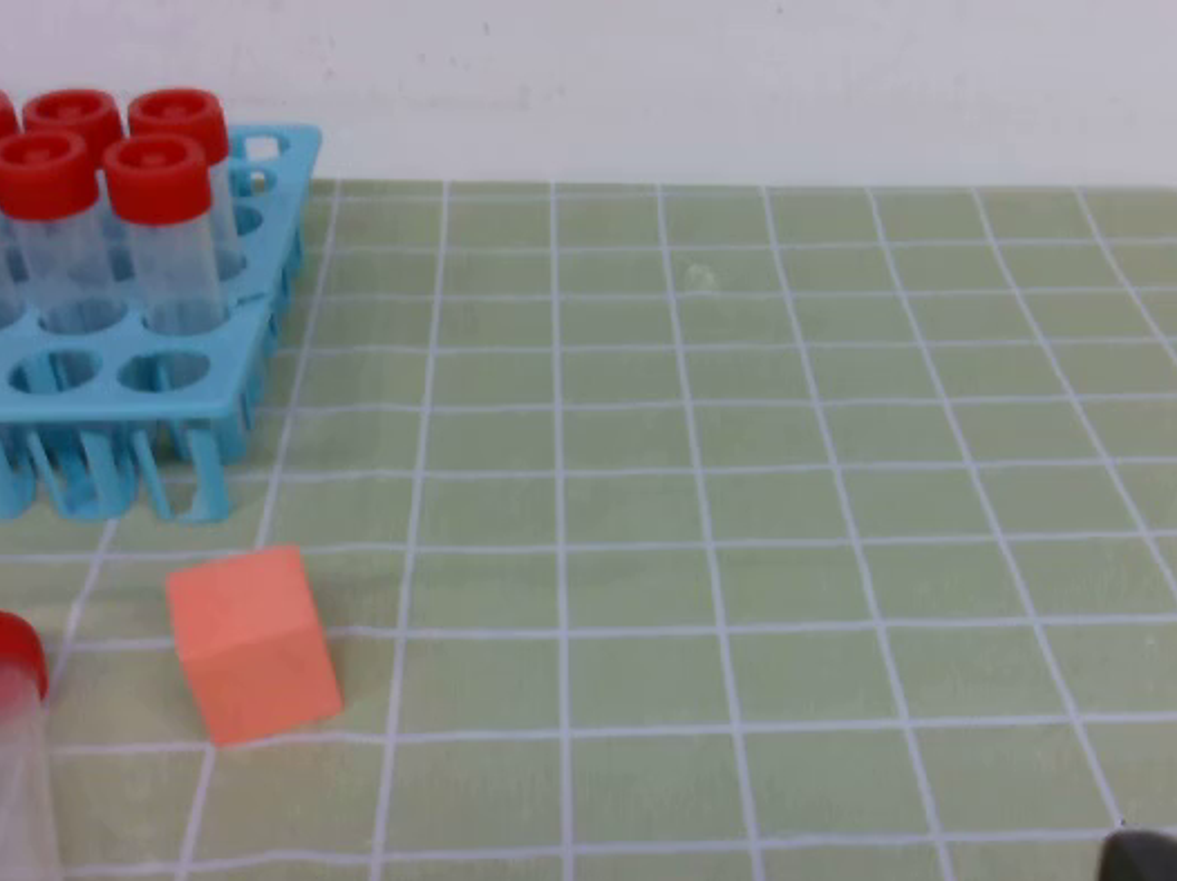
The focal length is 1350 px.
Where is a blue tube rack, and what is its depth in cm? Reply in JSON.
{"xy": [72, 414], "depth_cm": 38.3}
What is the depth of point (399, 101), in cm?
56.6
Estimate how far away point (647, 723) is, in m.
0.36
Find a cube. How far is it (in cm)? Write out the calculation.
Position in the image: (251, 649)
Opposite edges: (226, 559), (275, 731)
Size in pixels = sqrt((275 - 226)^2 + (731 - 559)^2) = 179 px
Actual size ≈ 4.7 cm
Depth = focal length * actual size / size in pixels = 1350 * 4.7 / 179 = 35.4 cm
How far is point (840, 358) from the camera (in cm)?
49.9
